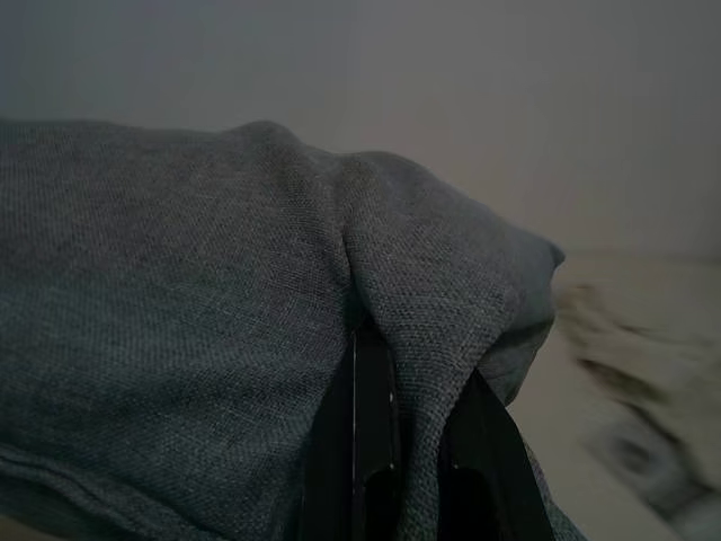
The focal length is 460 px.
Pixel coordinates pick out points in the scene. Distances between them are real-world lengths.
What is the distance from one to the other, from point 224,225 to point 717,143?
1086mm

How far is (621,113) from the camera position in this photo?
856 mm

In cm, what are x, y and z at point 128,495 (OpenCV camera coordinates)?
(-4.5, 4.5, 8.9)

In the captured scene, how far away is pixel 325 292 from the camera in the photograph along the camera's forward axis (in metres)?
0.111

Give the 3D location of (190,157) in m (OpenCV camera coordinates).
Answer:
(-0.050, -0.032, 0.133)

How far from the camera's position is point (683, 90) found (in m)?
0.844

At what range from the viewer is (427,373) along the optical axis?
3.12 inches

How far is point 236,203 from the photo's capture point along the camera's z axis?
123 mm

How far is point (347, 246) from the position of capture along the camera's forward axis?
0.109m

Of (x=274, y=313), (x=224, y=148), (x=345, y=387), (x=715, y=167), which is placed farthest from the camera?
(x=715, y=167)

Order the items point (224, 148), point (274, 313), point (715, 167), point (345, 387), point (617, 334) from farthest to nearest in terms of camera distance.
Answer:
point (715, 167) → point (617, 334) → point (224, 148) → point (274, 313) → point (345, 387)

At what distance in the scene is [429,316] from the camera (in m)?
0.086

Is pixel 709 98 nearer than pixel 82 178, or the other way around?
pixel 82 178

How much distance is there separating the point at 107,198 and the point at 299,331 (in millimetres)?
61

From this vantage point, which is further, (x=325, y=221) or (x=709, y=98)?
(x=709, y=98)

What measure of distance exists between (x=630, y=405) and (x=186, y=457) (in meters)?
0.713

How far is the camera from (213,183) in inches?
4.98

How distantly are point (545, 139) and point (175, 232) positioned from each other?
893 mm

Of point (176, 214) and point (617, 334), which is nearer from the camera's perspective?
point (176, 214)

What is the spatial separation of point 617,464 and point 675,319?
0.401m

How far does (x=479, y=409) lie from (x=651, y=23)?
0.992 metres

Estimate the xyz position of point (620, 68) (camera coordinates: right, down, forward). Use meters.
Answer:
(0.476, -0.364, 0.826)

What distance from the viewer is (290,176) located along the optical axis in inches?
5.00
